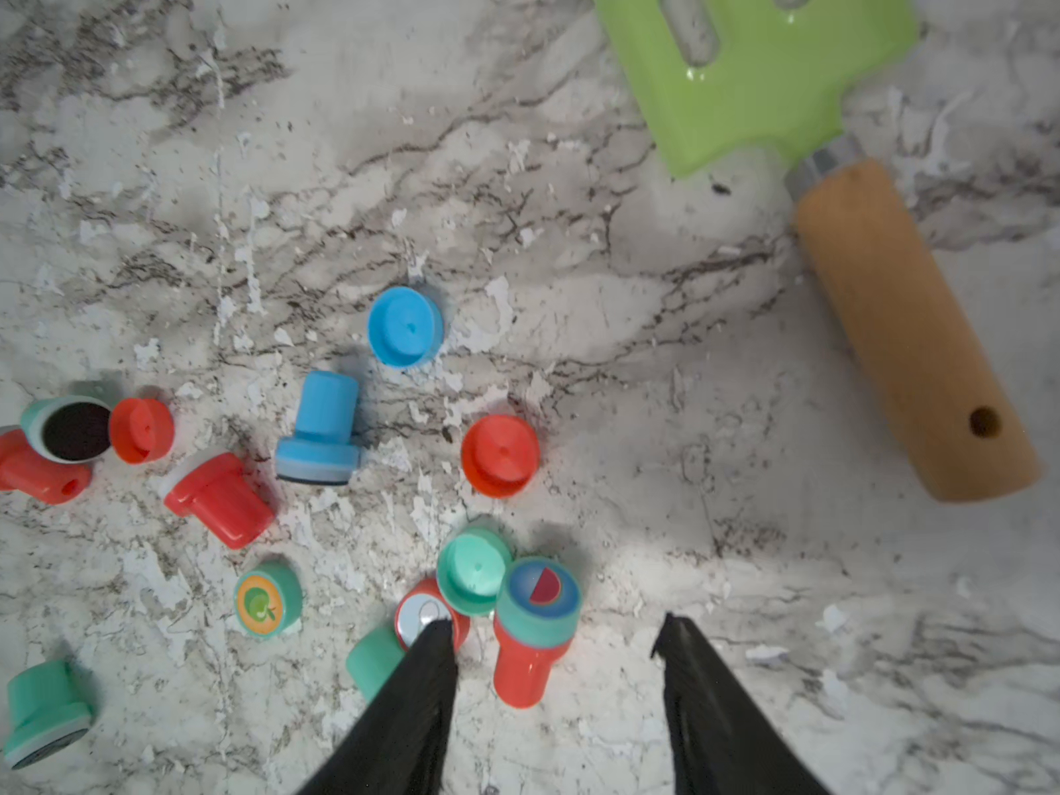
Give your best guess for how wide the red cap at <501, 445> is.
About 27 millimetres across.

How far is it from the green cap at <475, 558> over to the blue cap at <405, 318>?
They're about 84 millimetres apart.

